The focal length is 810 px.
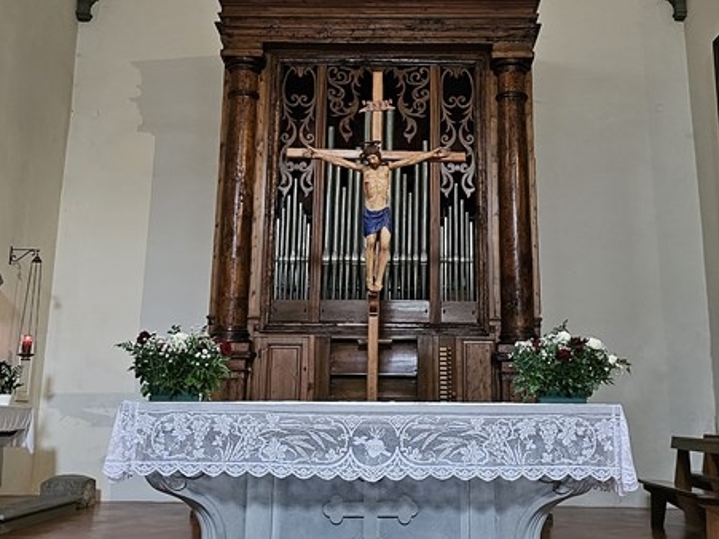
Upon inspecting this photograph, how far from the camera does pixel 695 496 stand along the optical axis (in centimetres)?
434

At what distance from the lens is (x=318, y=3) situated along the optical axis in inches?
233

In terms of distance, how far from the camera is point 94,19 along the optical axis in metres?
7.42

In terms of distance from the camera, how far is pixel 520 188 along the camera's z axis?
5581 millimetres

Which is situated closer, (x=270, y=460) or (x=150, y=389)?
(x=270, y=460)

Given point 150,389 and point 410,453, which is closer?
point 410,453

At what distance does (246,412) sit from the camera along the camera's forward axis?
123 inches

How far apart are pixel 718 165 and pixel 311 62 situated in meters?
3.41

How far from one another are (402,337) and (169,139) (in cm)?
303

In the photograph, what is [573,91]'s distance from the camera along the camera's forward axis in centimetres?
710

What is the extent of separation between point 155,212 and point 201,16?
6.15ft

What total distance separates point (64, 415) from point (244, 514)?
3905mm

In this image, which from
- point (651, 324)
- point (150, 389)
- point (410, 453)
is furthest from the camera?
point (651, 324)

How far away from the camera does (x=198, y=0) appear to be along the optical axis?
741cm

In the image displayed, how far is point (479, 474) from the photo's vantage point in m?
3.00

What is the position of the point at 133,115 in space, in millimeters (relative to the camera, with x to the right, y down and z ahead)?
(-2004, -1365, 7226)

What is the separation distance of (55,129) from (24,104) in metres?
0.50

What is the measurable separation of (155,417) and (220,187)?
279cm

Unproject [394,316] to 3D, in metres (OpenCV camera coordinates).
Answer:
(0.25, 0.33, 5.58)

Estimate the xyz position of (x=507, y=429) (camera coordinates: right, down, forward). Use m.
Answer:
(0.57, 0.61, 3.07)

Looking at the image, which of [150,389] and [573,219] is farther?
[573,219]

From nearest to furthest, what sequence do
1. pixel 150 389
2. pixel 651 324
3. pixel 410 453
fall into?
1. pixel 410 453
2. pixel 150 389
3. pixel 651 324

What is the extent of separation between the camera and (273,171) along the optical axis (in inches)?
228
